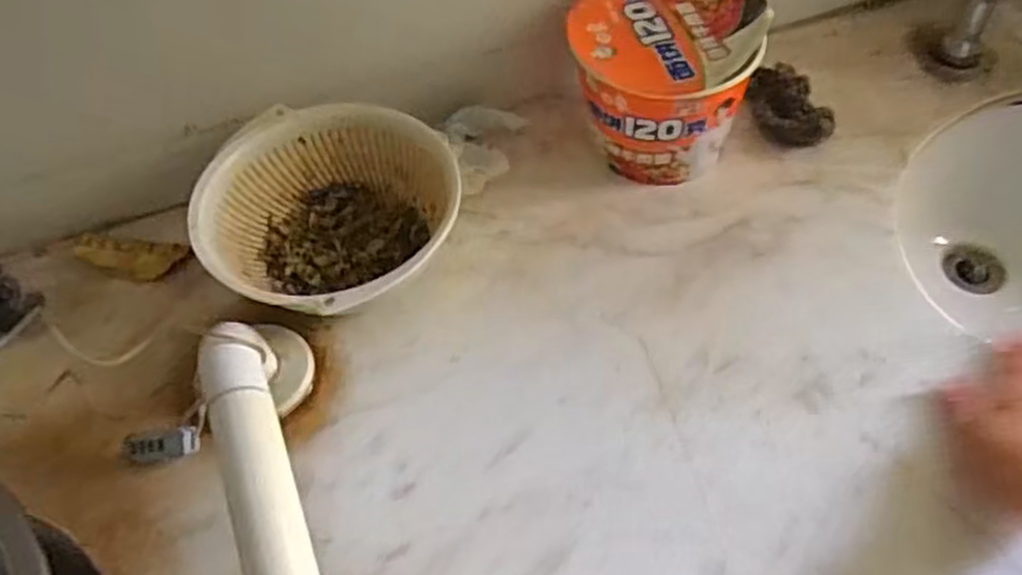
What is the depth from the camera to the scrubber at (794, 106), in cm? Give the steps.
Edge pixels: (750, 112), (833, 112)
True size across the view ≈ 7.3 cm
Size in the image = 833 − 750 = 83 px
Focal length ≈ 790 px
Distance = focal length × true size ÷ size in the image = 790 × 7.3 ÷ 83 = 69.5 cm
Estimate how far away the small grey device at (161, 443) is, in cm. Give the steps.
Edge pixels: (123, 453), (200, 439)
True size across the view ≈ 5.0 cm
Size in the image = √((200 − 123)² + (453 − 439)²) = 78 px
Distance = focal length × true size ÷ size in the image = 790 × 5.0 ÷ 78 = 50.6 cm
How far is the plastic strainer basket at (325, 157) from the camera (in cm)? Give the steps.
Edge pixels: (188, 204), (460, 204)
True size across the view ≈ 19.8 cm
Size in the image = 460 − 188 = 272 px
Distance = focal length × true size ÷ size in the image = 790 × 19.8 ÷ 272 = 57.5 cm
